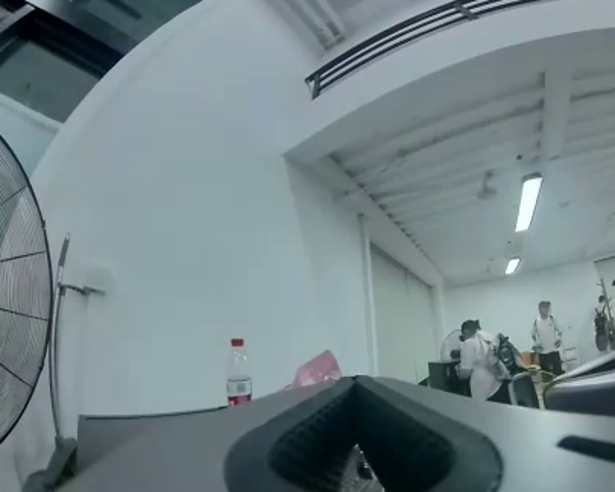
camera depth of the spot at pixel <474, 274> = 4.41 m
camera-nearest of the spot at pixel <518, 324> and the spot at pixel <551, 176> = The spot at pixel <551, 176>
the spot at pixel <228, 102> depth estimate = 1.37 m
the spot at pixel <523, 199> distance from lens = 1.69 m
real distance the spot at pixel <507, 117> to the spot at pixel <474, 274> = 4.23 m
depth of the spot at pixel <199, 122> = 1.18 m
